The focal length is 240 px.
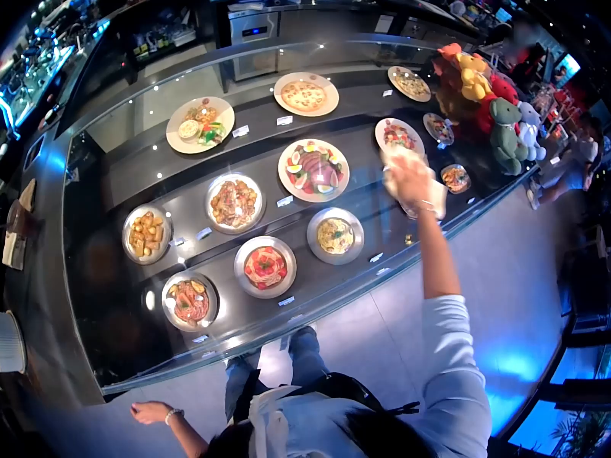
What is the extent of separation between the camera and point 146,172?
1.09 meters

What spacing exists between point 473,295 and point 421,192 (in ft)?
4.32

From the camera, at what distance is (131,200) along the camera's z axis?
0.90 meters

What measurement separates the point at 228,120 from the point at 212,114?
0.224 ft

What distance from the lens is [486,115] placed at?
2.035 feet

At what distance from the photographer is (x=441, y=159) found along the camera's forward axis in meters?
1.10

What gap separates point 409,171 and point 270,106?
23.78 inches

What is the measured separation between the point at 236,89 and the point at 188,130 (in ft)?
4.80

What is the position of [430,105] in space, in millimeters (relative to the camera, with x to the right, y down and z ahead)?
(709, -710, 1062)

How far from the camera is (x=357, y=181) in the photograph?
6.965ft

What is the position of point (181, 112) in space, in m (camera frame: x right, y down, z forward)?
(-0.491, -0.463, 0.747)

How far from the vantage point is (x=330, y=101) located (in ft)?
2.84

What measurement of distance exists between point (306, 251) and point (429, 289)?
0.60 metres

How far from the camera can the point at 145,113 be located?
3.38 meters

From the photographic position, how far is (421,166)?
0.51 meters

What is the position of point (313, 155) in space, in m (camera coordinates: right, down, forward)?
(0.029, -0.278, 0.856)

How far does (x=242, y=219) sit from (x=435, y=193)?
616 mm

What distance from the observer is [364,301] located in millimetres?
1382
